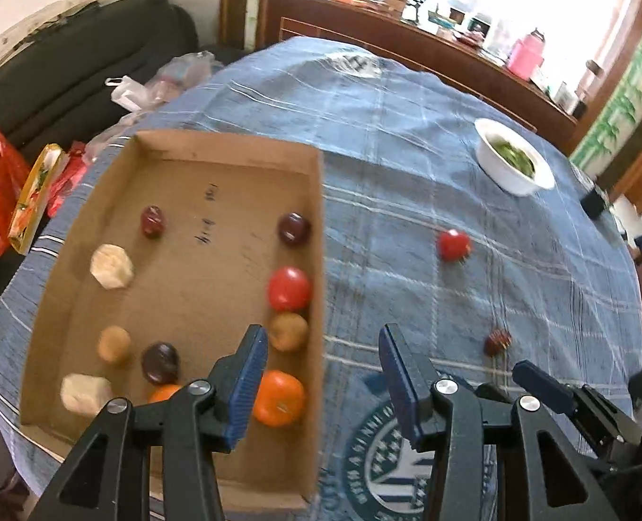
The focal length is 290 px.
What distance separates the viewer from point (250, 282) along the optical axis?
223mm

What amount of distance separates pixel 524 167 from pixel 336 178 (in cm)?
29.0

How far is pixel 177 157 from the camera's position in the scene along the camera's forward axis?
27.4 cm

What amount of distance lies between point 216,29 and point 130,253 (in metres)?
1.414

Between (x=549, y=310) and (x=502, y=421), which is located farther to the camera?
(x=549, y=310)

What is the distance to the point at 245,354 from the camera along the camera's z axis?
9.4 centimetres

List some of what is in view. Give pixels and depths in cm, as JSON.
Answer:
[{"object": "orange fruit", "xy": [279, 398], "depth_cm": 15.8}, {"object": "wooden sideboard", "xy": [432, 48], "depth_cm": 63.2}, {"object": "shallow cardboard tray", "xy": [316, 249], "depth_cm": 22.3}, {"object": "dark red fruit", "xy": [498, 342], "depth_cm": 21.8}]

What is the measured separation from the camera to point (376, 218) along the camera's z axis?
28.6 centimetres

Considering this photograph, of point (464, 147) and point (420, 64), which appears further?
point (420, 64)

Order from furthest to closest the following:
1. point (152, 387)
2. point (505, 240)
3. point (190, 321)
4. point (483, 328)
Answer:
point (505, 240) → point (483, 328) → point (190, 321) → point (152, 387)

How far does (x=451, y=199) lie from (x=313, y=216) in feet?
0.588

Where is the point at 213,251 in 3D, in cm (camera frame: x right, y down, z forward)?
(-8.9, -0.7, 23.0)

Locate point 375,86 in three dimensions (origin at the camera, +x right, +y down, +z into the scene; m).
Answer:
(0.098, -0.313, 0.454)

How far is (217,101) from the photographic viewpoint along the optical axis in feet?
1.081

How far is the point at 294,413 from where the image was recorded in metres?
0.158

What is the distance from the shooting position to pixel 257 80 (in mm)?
373

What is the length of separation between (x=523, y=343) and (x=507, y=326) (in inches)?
1.10

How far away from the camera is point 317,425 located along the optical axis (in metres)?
0.150
